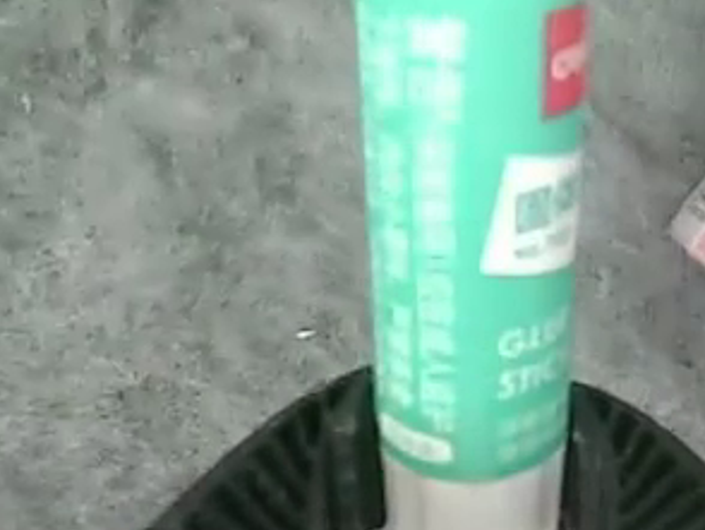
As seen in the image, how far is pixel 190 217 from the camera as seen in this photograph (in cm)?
20.0

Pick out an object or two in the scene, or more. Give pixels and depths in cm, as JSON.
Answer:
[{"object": "glue stick", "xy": [468, 97], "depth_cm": 9.0}]

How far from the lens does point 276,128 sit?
19.5 cm

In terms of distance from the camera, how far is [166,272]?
0.202m

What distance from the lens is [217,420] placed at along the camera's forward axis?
209mm

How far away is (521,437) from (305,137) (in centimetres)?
9.8

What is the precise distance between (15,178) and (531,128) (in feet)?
0.425

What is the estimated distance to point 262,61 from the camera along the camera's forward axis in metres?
0.192

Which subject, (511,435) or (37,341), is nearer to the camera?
(511,435)

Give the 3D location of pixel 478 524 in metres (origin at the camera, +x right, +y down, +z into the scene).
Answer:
(0.013, 0.027, 0.115)

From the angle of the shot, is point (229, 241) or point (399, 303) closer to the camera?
point (399, 303)

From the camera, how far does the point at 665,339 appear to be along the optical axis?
20.2 centimetres

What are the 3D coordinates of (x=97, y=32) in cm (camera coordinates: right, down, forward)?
(-4.2, -3.9, 19.3)

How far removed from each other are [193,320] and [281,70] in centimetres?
4.8

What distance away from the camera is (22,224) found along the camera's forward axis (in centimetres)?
20.1

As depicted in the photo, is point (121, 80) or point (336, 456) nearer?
point (336, 456)

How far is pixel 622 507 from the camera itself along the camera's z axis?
10.4cm
